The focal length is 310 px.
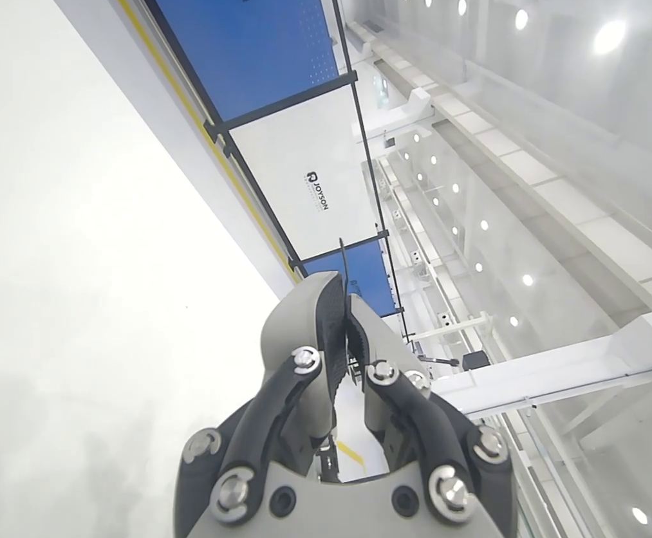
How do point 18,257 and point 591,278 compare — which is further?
point 591,278

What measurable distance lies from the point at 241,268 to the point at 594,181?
21.446ft

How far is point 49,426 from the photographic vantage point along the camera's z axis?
7.97 inches

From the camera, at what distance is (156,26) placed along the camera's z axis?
6.168 feet

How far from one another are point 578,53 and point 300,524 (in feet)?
23.238

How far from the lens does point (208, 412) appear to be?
35.6 centimetres

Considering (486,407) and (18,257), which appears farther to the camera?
(486,407)

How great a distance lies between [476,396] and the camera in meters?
3.629

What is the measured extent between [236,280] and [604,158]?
21.176 ft

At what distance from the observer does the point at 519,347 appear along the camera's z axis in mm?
5785

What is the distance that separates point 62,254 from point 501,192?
7.586 meters

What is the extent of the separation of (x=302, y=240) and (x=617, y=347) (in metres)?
4.139

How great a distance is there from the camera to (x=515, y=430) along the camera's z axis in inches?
218.68

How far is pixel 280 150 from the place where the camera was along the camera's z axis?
2.276 m

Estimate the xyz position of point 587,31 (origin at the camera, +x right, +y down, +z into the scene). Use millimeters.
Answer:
(4050, -3689, 4430)

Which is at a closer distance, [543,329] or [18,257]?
[18,257]

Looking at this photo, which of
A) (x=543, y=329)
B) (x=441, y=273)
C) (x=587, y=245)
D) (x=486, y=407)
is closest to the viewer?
(x=486, y=407)

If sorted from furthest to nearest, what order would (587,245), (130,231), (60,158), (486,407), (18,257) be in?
(587,245) → (486,407) → (130,231) → (60,158) → (18,257)

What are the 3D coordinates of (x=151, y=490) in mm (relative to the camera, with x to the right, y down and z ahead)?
(-156, 198, 251)

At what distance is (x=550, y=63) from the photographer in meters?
5.161

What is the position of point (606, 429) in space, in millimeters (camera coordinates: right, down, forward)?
(4791, 2721, 4312)

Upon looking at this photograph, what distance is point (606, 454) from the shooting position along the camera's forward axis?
4349 mm

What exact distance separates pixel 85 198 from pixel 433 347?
6668 mm
